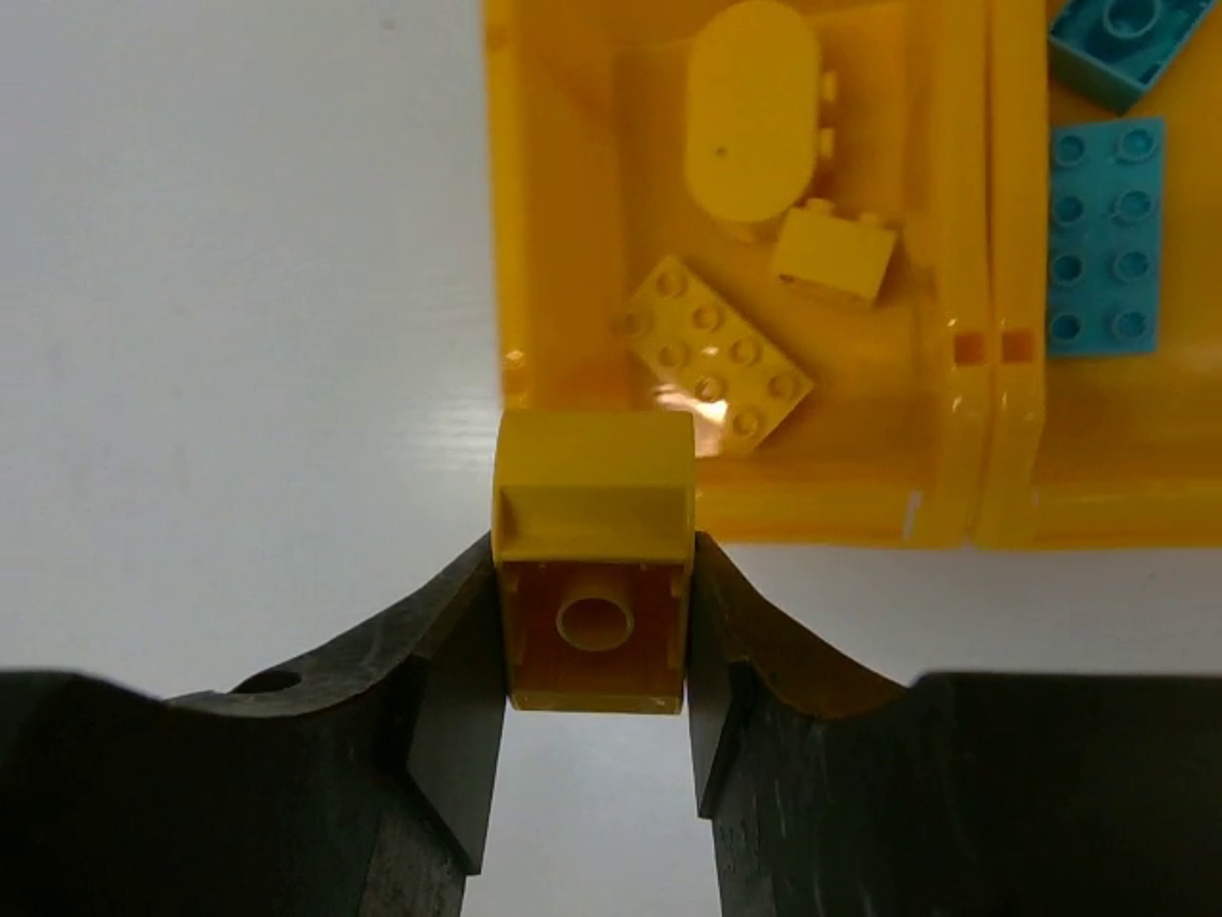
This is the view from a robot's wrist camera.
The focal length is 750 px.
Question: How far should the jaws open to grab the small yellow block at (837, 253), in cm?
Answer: 2.0 cm

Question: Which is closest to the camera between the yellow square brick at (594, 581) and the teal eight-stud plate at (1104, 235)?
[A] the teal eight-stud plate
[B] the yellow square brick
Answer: B

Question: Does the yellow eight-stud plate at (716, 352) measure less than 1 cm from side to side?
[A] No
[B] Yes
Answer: A

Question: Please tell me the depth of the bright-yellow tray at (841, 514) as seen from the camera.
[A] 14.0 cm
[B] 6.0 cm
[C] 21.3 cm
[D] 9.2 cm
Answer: C

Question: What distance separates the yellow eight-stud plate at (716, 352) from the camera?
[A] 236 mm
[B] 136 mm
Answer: A

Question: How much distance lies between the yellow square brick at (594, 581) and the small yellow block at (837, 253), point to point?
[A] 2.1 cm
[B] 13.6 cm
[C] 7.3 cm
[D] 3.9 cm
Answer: B

